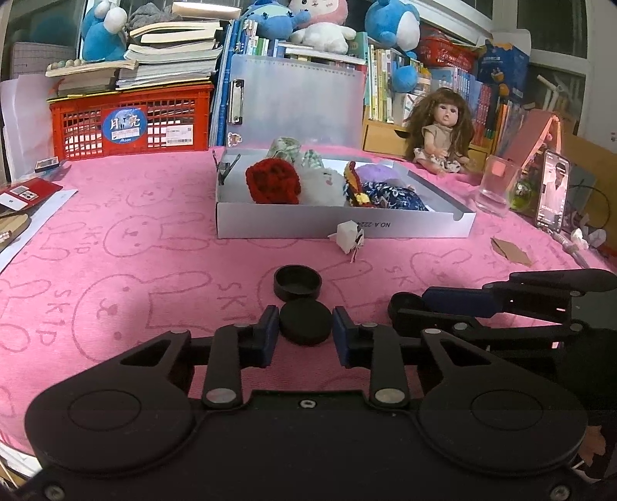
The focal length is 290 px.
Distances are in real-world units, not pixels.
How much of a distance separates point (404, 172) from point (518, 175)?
0.861 feet

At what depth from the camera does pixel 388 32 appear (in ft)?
1.951

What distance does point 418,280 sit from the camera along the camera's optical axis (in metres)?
0.236

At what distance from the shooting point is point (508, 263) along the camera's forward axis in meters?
0.289

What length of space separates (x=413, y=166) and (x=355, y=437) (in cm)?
70.3

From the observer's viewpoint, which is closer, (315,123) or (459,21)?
(315,123)

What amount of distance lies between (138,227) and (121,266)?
0.222 ft

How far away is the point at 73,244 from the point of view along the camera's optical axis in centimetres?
20.8

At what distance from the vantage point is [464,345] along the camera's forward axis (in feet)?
0.260

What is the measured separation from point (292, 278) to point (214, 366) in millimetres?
135

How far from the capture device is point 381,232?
288mm

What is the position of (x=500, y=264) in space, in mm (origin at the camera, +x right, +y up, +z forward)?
(229, -25, 284)

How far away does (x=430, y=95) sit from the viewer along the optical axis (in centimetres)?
64.2

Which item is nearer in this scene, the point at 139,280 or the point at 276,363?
the point at 276,363

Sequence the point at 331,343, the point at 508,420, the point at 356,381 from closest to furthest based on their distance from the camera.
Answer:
the point at 508,420 → the point at 356,381 → the point at 331,343

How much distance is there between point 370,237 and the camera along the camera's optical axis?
0.943 feet

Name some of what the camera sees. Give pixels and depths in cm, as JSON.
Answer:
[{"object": "pink rabbit-print tablecloth", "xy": [135, 200], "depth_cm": 30.2}, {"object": "flat black round lid", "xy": [305, 323], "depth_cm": 16.9}]

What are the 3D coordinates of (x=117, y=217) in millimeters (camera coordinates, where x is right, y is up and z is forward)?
(-206, 27, 262)
